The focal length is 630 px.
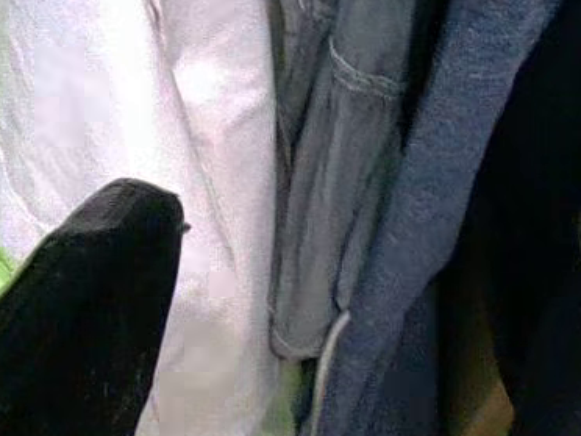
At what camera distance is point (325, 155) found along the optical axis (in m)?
0.358

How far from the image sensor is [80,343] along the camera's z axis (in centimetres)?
6.8

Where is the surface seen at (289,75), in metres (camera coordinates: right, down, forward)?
(0.000, -0.084, 0.371)

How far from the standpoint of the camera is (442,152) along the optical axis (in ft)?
0.877

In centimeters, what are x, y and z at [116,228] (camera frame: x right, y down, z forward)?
(-2.1, 0.1, 7.8)

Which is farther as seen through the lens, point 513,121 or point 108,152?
point 513,121

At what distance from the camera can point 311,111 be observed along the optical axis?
35.8cm

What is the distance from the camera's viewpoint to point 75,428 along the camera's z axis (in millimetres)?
70

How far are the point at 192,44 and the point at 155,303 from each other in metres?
0.161

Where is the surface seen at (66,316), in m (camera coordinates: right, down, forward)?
(-0.022, 0.010, 0.065)

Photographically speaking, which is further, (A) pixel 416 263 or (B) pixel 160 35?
(A) pixel 416 263

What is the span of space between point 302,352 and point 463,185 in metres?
0.254

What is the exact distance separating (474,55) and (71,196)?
14.9cm

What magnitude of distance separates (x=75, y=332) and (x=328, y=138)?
0.295 meters

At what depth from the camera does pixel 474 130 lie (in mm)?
249

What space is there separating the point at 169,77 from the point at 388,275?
0.195 m

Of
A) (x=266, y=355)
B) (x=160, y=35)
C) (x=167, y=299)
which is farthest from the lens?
(x=266, y=355)

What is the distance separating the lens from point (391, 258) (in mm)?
337

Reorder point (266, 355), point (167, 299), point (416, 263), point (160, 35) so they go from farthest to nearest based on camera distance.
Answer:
point (266, 355), point (416, 263), point (160, 35), point (167, 299)

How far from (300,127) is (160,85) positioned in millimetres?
197

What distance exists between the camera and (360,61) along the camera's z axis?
1.019ft

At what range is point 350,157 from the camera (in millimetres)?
350

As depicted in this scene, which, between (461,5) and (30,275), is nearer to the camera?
(30,275)
